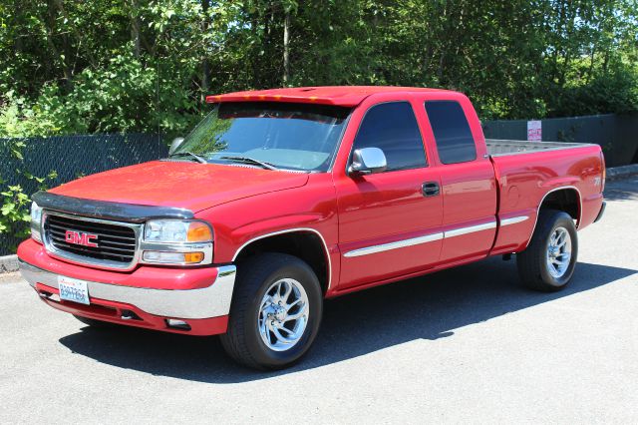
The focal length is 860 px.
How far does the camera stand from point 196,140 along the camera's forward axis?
693 centimetres

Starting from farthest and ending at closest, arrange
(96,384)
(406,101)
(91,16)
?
(91,16), (406,101), (96,384)

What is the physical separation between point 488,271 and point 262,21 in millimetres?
5948

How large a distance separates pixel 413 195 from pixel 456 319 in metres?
1.23

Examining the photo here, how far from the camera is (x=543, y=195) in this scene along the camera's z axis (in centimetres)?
786

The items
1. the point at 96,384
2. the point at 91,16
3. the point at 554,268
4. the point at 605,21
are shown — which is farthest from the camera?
the point at 605,21

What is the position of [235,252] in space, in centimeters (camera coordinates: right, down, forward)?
(-52, 25, 536)

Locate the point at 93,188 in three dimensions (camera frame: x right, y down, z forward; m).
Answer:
(-1.55, -0.17, 5.89)

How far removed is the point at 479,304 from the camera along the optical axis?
7617 millimetres

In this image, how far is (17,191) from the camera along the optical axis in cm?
932

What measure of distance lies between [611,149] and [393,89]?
47.6 feet

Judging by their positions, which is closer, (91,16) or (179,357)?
(179,357)

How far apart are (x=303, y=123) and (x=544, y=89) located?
14977 mm

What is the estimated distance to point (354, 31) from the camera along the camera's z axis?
1402 cm

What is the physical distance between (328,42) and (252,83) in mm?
1426

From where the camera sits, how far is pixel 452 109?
720 cm

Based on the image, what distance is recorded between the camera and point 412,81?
17109mm

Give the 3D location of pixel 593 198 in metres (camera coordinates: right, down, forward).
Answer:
(2.74, -0.14, 8.57)

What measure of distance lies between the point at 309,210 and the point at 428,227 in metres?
1.30

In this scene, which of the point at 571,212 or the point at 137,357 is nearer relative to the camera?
the point at 137,357

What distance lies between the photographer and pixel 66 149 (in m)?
9.88

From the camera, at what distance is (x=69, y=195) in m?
5.80
